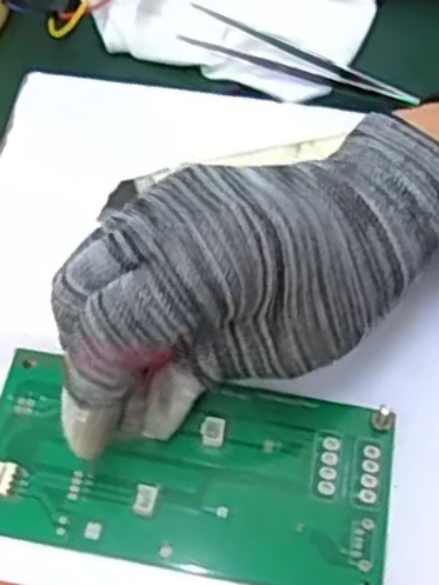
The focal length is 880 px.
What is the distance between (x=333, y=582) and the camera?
0.910 feet

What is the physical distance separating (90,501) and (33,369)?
53mm

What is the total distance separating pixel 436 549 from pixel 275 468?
0.057 meters

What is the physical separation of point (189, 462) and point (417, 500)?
7.9cm

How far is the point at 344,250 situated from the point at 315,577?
0.338 feet

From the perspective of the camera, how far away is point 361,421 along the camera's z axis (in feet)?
1.000

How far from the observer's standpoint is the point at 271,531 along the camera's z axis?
0.285 metres

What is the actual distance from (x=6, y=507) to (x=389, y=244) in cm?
14.9

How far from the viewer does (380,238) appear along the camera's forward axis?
0.267 metres

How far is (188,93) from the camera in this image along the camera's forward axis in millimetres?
381

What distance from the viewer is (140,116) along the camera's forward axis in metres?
0.388

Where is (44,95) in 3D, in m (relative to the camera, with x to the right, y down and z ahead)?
(-0.077, -0.087, 0.385)

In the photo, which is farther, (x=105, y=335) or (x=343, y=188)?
(x=343, y=188)

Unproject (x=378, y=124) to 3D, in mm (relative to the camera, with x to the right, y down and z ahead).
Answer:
(54, -57, 300)

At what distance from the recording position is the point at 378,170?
0.282m

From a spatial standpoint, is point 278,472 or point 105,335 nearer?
point 105,335

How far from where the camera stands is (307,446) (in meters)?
0.299

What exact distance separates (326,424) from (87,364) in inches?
3.73

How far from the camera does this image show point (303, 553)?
11.08 inches

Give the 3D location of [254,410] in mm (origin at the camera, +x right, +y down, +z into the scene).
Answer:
(12, 40, 304)
